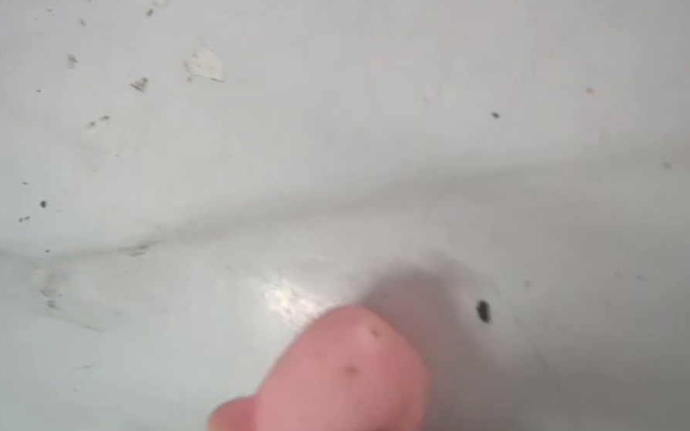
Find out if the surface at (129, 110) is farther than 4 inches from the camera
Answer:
yes
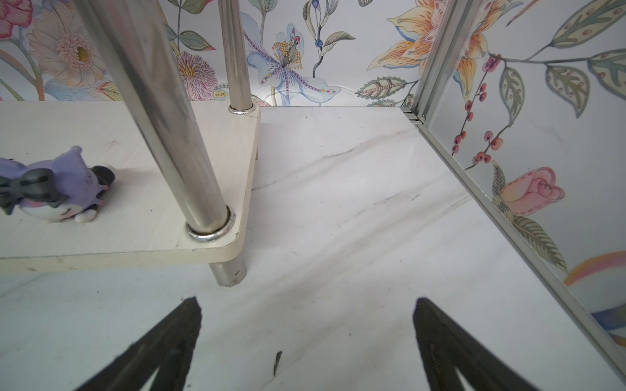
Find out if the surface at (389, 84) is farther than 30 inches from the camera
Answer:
no
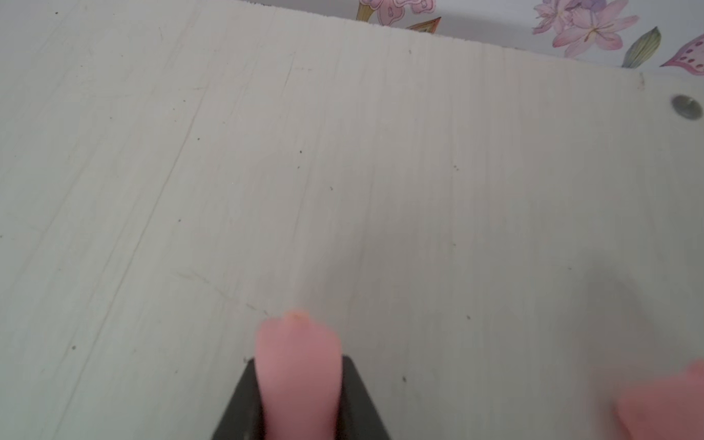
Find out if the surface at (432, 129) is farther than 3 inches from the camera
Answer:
yes
